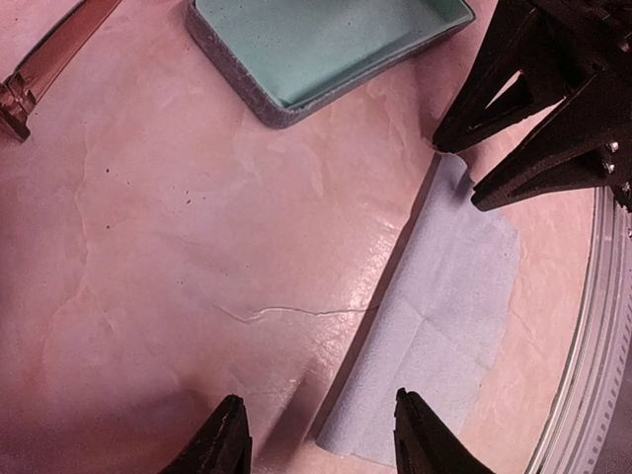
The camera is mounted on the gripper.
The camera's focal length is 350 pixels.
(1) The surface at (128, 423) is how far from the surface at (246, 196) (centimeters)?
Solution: about 8.7 cm
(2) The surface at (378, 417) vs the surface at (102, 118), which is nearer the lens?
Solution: the surface at (102, 118)
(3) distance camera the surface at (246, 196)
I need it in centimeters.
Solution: about 11.8 cm
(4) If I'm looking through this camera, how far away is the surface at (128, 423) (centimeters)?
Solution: about 9.0 cm
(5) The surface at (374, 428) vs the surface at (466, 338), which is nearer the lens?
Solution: the surface at (374, 428)
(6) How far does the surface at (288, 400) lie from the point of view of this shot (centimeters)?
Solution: about 11.2 cm
